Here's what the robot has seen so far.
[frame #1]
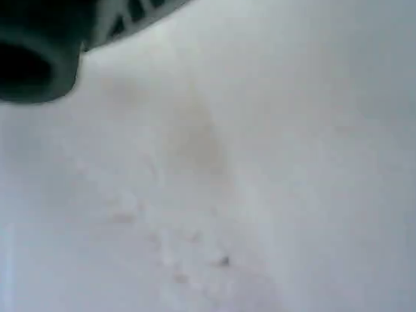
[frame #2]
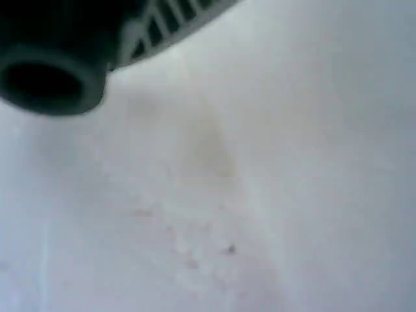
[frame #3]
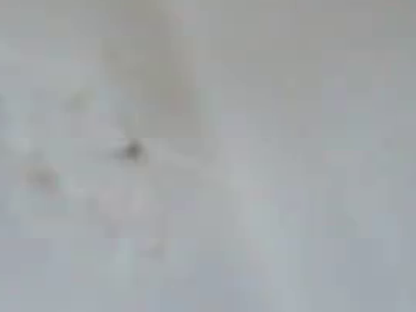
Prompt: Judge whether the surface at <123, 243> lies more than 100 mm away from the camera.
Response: Yes.

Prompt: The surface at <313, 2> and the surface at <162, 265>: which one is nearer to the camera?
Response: The surface at <313, 2>.

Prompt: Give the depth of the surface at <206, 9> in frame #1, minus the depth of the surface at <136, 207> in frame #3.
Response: -47 mm.

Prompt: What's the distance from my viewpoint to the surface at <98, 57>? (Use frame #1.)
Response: 153 mm.

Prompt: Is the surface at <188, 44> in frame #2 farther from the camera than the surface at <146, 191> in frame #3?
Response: No.

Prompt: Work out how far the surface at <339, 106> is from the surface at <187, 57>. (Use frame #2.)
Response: 80 mm.

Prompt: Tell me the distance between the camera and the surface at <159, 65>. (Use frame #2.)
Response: 152 mm.

